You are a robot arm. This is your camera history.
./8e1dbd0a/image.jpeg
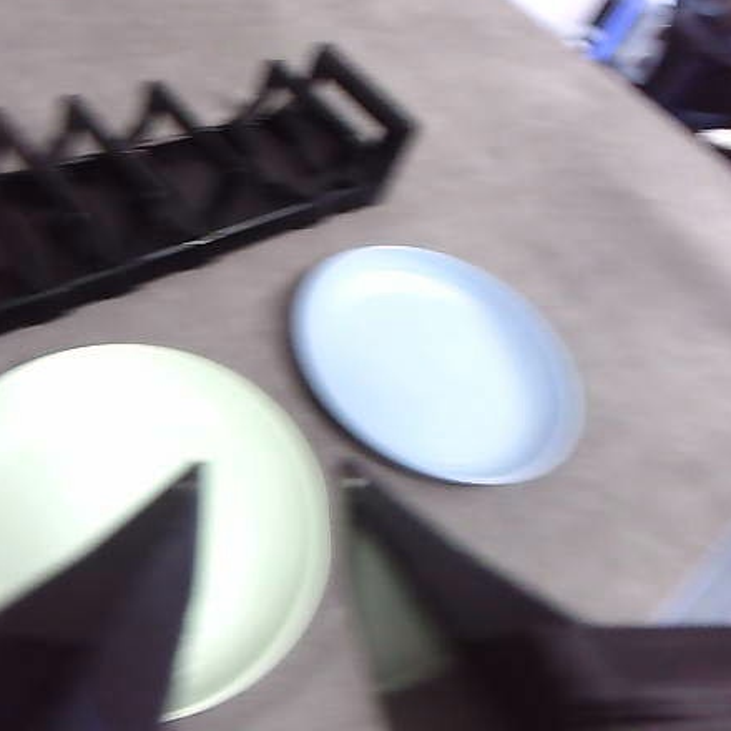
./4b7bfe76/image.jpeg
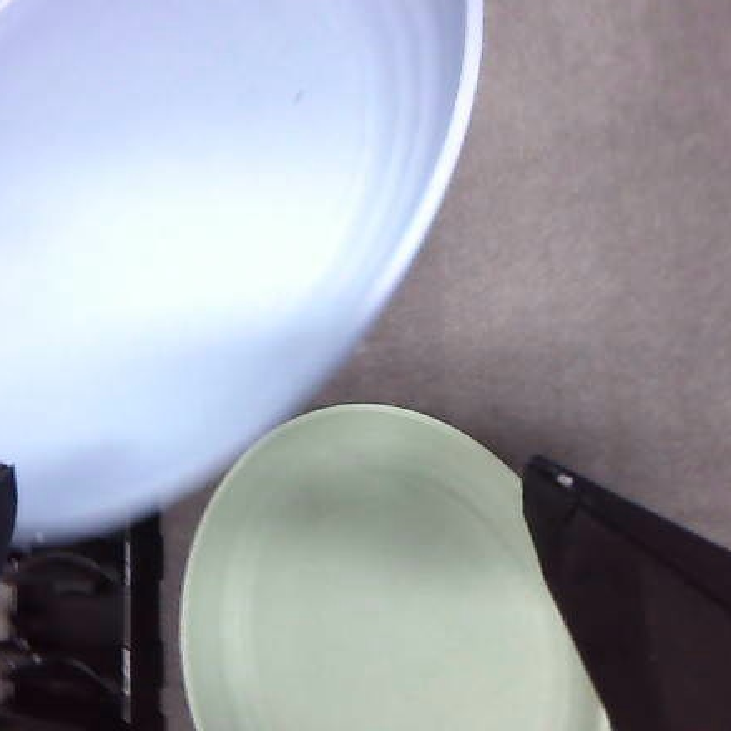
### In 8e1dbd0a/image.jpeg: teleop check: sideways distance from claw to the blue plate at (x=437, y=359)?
Right: 117 mm

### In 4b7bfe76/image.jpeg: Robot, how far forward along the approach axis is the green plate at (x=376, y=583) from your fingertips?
164 mm

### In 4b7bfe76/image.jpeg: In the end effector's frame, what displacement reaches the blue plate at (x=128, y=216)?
Left: 43 mm; up: 26 mm; forward: 107 mm

